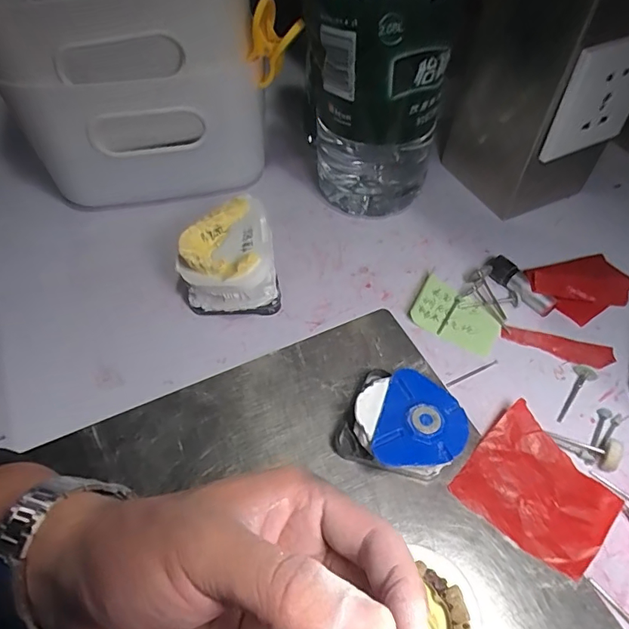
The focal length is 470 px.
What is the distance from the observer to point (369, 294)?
0.377 m

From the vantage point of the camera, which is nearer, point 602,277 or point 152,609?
point 152,609

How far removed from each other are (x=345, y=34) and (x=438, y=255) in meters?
0.183

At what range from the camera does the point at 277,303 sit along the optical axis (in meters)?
0.363

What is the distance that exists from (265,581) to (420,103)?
1.061 ft

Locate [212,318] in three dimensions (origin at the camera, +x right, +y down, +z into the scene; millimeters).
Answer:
(-77, 3, 365)

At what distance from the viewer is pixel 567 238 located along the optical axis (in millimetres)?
419

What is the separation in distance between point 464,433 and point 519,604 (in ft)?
0.298

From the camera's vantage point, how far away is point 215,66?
351 millimetres

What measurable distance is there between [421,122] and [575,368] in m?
0.216

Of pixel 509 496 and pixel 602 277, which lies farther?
pixel 602 277

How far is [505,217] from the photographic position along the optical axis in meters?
0.434

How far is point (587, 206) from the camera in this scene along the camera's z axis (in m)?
0.441

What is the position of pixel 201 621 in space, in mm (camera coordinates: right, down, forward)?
(-35, 95, 148)

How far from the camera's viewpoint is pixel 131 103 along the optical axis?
348 mm

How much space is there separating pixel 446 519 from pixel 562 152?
0.982 feet

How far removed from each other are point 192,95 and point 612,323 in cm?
36.6

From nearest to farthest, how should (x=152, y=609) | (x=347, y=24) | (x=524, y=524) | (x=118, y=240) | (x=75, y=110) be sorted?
(x=152, y=609)
(x=524, y=524)
(x=347, y=24)
(x=75, y=110)
(x=118, y=240)

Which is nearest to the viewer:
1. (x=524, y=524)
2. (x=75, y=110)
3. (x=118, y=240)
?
(x=524, y=524)

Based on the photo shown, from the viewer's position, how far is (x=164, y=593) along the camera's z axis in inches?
5.75

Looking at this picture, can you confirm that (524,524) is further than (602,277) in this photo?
No

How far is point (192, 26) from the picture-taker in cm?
39.5

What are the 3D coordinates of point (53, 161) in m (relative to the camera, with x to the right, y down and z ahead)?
(-0.211, -0.125, 0.395)
